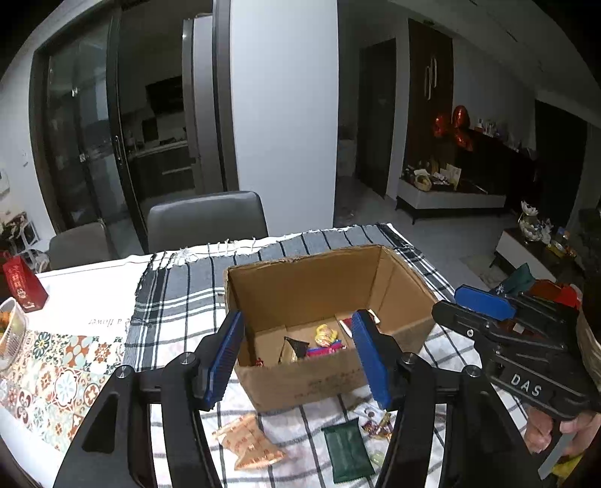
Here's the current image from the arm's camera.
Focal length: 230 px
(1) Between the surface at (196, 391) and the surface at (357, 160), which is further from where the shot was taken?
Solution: surface at (357, 160)
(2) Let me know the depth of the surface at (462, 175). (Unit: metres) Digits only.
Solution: 2.18
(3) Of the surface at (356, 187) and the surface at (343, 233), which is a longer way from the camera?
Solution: surface at (356, 187)
